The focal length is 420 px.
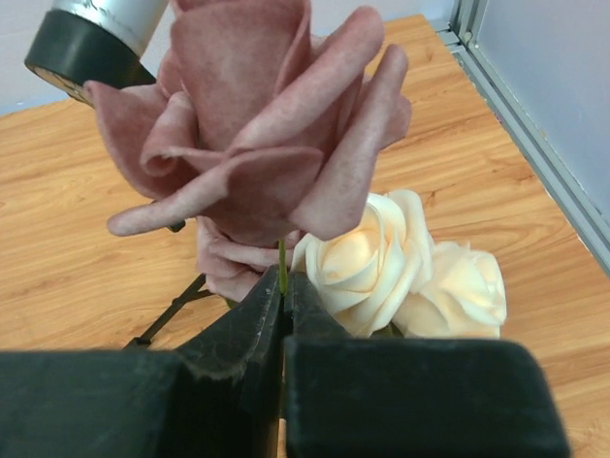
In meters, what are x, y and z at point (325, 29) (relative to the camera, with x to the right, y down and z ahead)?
(0.026, -0.256, 0.530)

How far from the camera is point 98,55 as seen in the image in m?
0.137

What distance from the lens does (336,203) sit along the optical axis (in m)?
0.100

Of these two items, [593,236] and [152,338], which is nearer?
[152,338]

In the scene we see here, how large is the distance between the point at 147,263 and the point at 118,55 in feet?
0.896

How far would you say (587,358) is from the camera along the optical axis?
1.016 feet

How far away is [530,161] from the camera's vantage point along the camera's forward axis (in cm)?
43.0

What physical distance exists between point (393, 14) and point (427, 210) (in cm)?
30.3

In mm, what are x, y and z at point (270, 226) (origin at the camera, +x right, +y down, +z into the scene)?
(-9, -1, 113)

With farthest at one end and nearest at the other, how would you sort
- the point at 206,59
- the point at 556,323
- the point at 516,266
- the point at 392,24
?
1. the point at 392,24
2. the point at 516,266
3. the point at 556,323
4. the point at 206,59

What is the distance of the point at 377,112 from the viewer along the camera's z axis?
0.326 feet

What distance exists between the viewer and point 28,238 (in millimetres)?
413

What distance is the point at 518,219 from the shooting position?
1.229 ft

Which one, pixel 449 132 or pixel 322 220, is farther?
pixel 449 132

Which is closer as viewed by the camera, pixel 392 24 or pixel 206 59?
pixel 206 59

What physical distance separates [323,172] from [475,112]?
40.4 cm

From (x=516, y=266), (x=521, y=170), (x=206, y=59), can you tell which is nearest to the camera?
(x=206, y=59)

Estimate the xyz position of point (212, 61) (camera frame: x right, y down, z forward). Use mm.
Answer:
(-21, -38, 94)

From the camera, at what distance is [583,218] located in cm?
41.8

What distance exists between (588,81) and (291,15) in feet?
1.391

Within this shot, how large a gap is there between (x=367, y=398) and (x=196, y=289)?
0.981ft

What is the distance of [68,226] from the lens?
0.415 metres

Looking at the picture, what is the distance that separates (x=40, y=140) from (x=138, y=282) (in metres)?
0.247
